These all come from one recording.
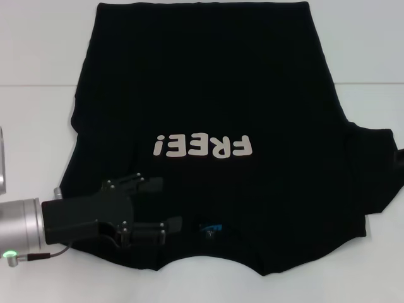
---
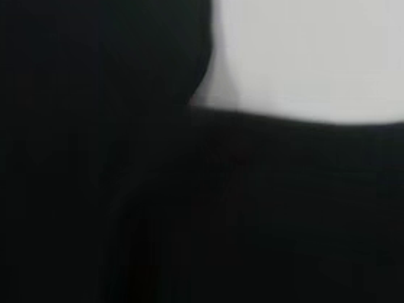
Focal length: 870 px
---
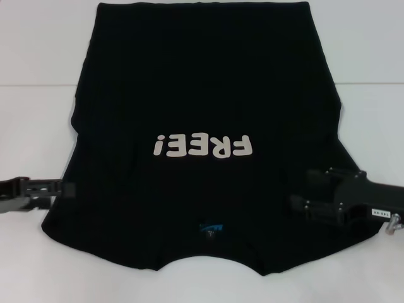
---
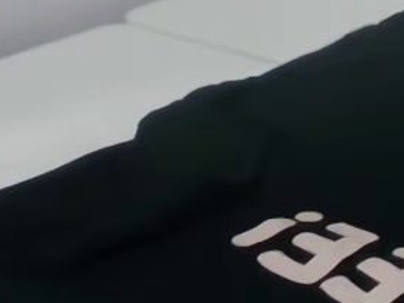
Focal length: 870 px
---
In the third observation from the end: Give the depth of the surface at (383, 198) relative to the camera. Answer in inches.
9.7 in.

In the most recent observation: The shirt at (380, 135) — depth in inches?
20.7 in.

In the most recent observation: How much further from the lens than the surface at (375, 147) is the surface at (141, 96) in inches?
6.1 in.

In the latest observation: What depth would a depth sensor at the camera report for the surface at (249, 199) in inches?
18.9 in.

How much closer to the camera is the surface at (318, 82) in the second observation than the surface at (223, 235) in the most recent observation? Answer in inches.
7.1 in.

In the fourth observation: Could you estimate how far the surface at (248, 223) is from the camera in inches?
17.9 in.

